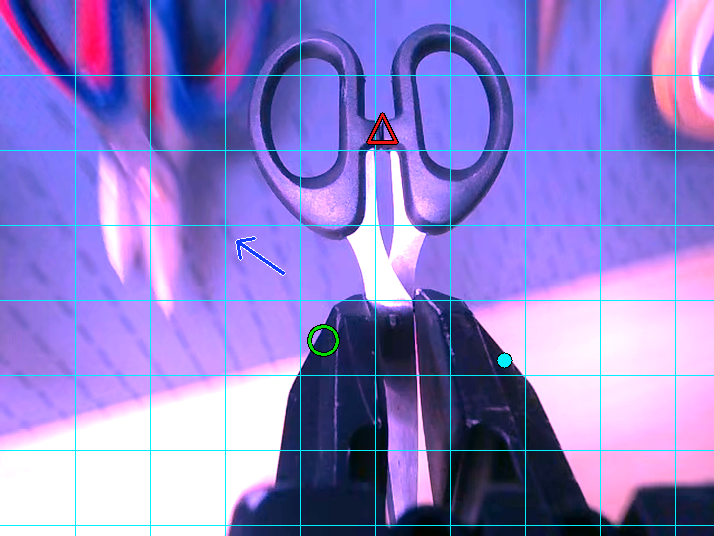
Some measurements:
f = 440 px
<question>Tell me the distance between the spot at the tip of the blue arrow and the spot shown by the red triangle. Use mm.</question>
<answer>158 millimeters</answer>
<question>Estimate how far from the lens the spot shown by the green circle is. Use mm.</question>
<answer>83 millimeters</answer>
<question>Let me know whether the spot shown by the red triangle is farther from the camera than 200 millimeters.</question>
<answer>Nope</answer>
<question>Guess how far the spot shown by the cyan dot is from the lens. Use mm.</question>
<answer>77 millimeters</answer>
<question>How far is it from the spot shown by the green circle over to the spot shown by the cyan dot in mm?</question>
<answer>33 millimeters</answer>
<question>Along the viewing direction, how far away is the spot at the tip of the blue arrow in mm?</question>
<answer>242 millimeters</answer>
